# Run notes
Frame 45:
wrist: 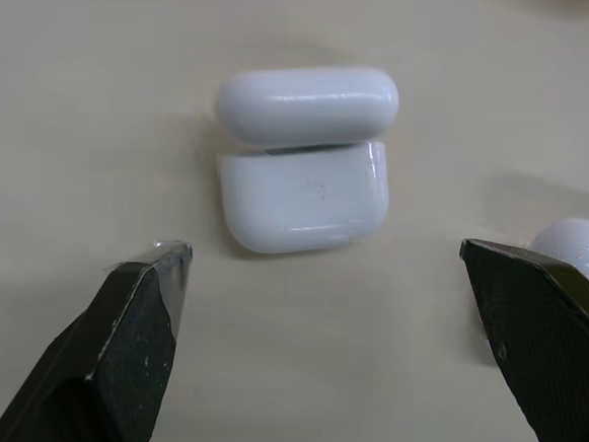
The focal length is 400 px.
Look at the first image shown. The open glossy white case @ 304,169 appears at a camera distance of 0.12 m.
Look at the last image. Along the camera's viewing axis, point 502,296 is 0.08 m out.
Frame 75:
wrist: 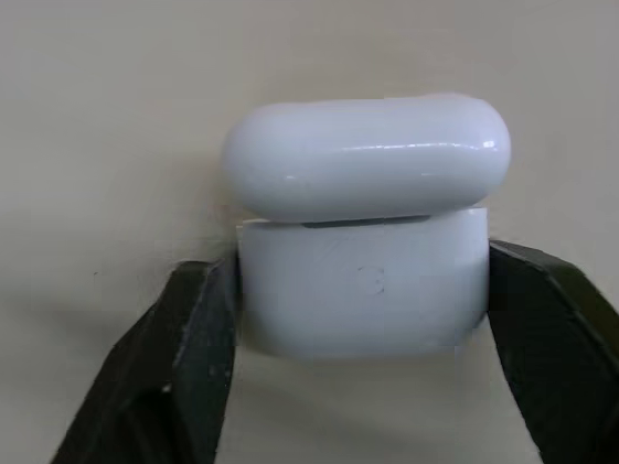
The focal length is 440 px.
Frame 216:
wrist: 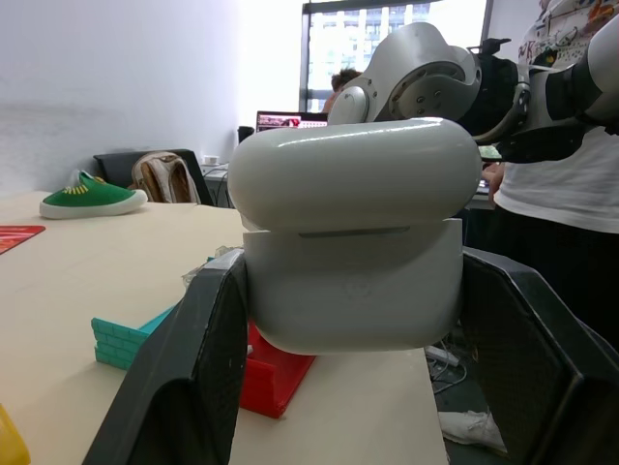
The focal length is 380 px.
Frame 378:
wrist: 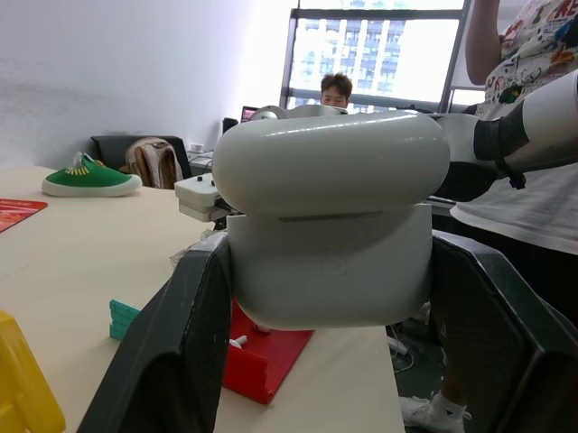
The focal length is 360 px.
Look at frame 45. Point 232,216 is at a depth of 0.12 m.
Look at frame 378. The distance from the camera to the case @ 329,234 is 0.09 m.
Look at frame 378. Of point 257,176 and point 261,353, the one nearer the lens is point 257,176.
